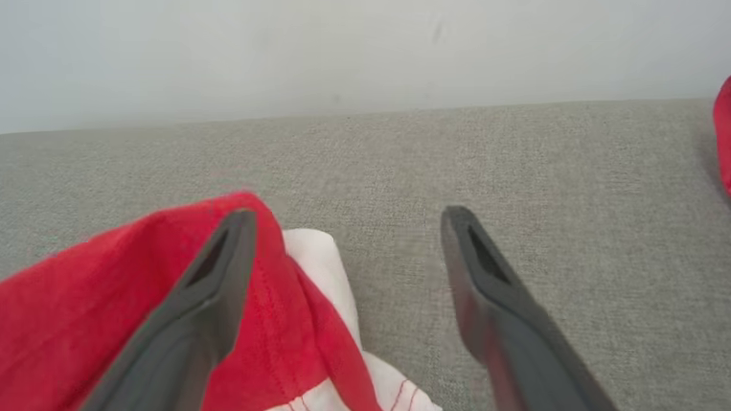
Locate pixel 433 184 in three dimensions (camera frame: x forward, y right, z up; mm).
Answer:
(260, 38, 12)

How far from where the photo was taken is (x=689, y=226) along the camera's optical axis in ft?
0.669

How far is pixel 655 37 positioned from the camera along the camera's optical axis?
39.6 centimetres

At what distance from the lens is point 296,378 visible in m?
0.160

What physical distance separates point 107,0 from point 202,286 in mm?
532

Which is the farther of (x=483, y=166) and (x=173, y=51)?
(x=173, y=51)

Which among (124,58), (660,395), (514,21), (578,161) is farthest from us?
(124,58)

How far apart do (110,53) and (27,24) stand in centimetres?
10.9

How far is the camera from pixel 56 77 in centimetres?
57.8

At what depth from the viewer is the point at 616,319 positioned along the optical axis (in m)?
0.178

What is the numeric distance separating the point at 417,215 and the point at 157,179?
0.185 metres

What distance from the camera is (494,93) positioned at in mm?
464

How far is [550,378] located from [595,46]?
16.64 inches

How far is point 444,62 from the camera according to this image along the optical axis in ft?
1.497

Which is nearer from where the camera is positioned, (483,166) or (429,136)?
(483,166)

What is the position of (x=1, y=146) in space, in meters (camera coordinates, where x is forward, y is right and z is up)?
(0.421, -0.335, 0.055)

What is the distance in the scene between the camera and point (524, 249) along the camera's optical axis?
0.212 meters
